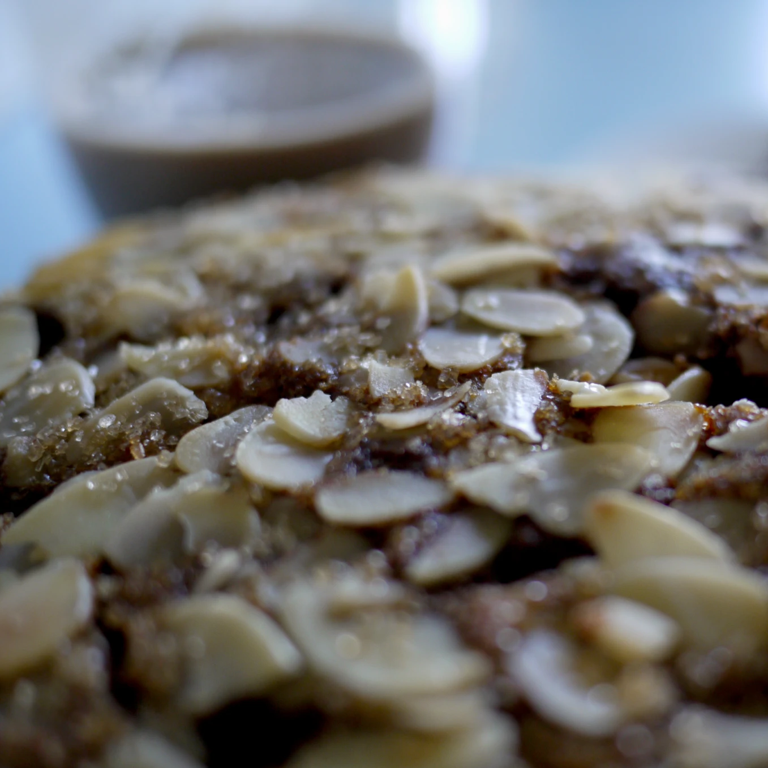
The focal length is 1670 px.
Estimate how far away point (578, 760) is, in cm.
14.1
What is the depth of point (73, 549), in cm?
17.0
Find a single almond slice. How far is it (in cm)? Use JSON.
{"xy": [648, 531], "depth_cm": 15.8}
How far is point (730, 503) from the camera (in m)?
0.167
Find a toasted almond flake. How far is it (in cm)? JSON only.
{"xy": [393, 767], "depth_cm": 14.0}
